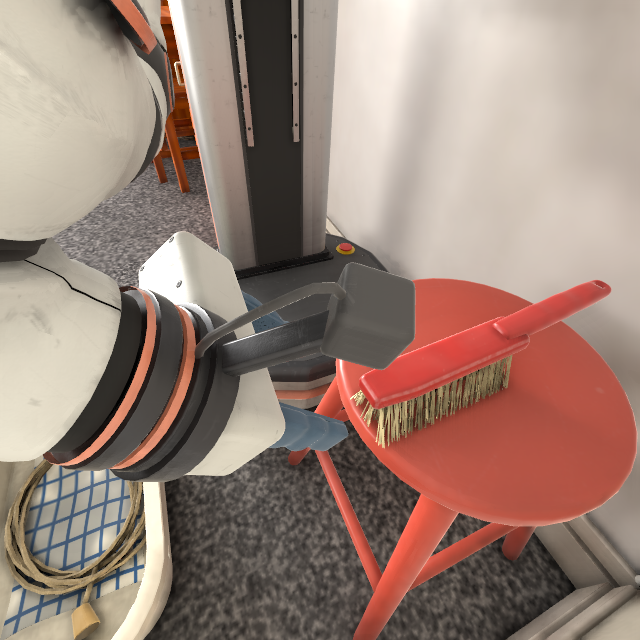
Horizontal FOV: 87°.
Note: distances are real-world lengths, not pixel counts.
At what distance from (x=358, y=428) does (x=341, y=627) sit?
45.0 centimetres

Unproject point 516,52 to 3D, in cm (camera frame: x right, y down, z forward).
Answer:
(27.3, -37.2, 46.9)

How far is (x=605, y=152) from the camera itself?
40.3 centimetres

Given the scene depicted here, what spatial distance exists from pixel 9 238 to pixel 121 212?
5.366ft

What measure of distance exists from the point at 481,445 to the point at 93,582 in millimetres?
652

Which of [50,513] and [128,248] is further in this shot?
[128,248]

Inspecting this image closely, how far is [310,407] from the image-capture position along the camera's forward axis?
2.318 ft

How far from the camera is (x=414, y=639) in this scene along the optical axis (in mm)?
530

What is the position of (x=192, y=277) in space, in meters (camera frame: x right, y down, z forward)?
(-0.064, -0.021, 0.169)

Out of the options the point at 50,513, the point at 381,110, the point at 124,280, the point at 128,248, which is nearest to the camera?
the point at 50,513

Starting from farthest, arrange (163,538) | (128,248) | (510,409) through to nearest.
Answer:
1. (128,248)
2. (163,538)
3. (510,409)

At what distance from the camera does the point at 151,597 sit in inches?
13.66

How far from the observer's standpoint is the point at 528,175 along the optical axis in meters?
0.497

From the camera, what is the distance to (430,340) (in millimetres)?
375

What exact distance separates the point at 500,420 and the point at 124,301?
31.9cm

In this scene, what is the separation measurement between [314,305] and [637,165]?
0.516 meters

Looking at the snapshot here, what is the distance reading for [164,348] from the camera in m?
0.104

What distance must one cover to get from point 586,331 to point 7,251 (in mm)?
600

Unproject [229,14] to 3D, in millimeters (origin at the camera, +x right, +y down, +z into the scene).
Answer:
(-125, -423, 467)

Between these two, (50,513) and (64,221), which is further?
(50,513)

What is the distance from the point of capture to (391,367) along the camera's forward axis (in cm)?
26.9

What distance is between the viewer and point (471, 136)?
1.873 feet

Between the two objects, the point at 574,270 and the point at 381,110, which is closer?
the point at 574,270
